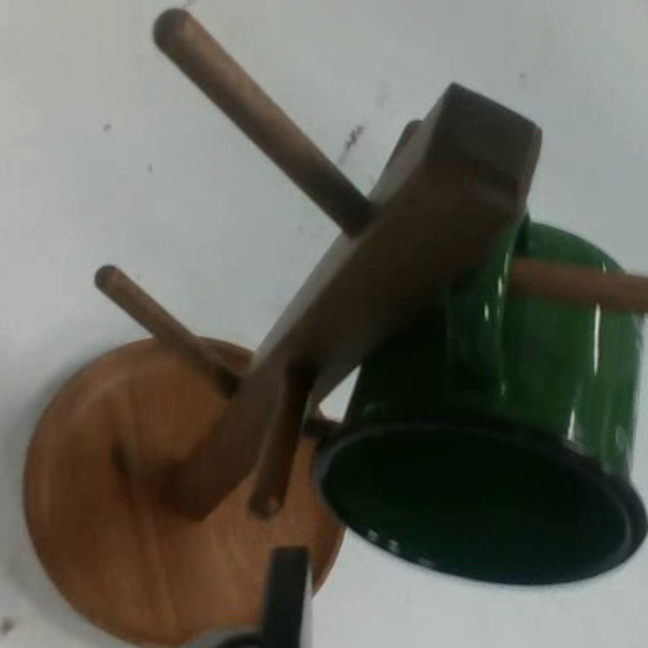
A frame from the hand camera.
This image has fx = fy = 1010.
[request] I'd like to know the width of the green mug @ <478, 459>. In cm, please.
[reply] Width-wise, the green mug @ <478, 459> comes in at 6.9 cm.
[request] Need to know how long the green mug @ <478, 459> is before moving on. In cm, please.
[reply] The longest measurement of the green mug @ <478, 459> is around 10.6 cm.
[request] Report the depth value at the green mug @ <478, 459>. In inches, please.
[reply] Measured from the camera, the green mug @ <478, 459> is 12.6 in away.
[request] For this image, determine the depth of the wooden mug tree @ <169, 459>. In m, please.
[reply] From the viewpoint of this photo, the wooden mug tree @ <169, 459> is 0.474 m away.
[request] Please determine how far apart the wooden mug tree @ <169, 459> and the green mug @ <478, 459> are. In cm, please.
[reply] A straight line from the wooden mug tree @ <169, 459> to the green mug @ <478, 459> would be 20.3 cm long.
